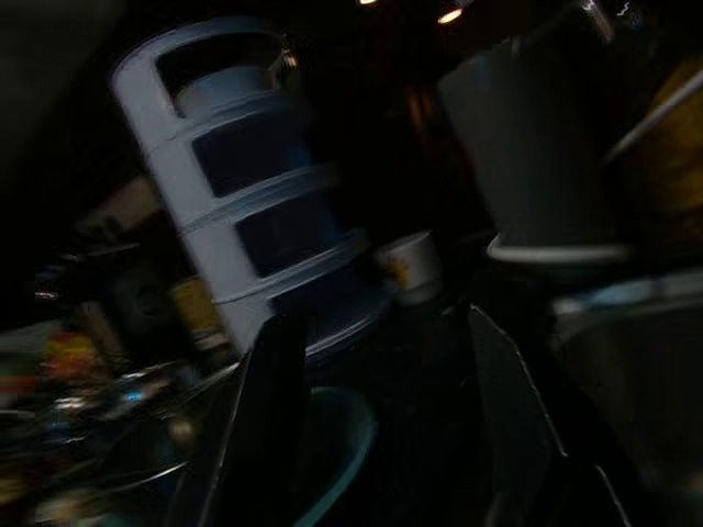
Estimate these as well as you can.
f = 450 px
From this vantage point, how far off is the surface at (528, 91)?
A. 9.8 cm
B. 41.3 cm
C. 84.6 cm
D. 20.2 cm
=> B.
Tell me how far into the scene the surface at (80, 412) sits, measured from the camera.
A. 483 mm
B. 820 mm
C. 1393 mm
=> A.
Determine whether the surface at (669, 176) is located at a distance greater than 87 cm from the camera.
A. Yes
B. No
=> B.
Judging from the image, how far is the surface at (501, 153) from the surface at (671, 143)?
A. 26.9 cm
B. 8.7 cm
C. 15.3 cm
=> C.
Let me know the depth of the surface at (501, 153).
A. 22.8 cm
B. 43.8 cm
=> B.
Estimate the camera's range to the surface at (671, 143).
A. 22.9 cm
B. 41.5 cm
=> B.
